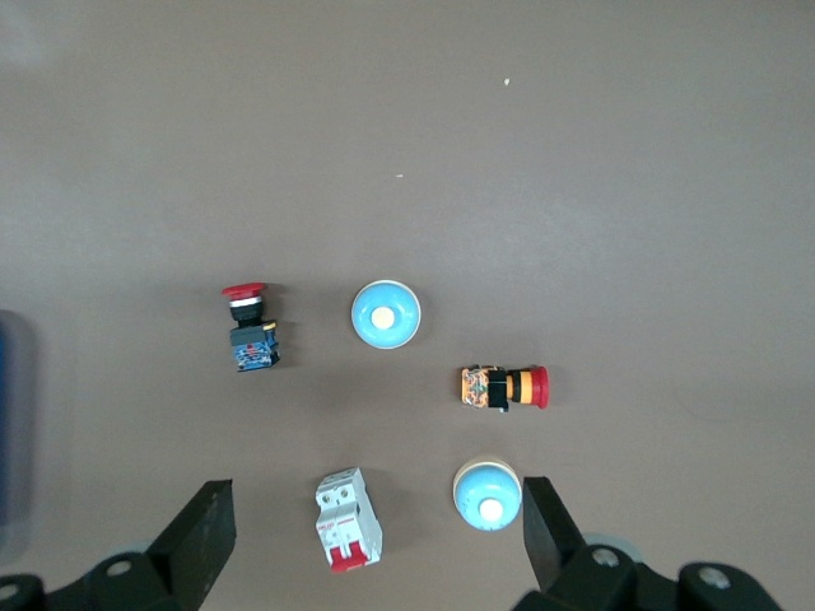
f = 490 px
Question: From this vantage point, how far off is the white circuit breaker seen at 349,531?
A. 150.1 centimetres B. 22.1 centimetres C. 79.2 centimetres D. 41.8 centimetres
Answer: D

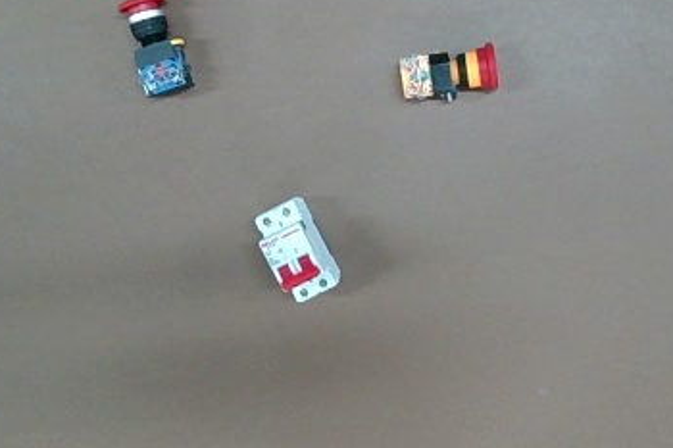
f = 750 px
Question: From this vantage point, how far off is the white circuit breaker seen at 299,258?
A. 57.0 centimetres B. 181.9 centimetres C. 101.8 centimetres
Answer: A

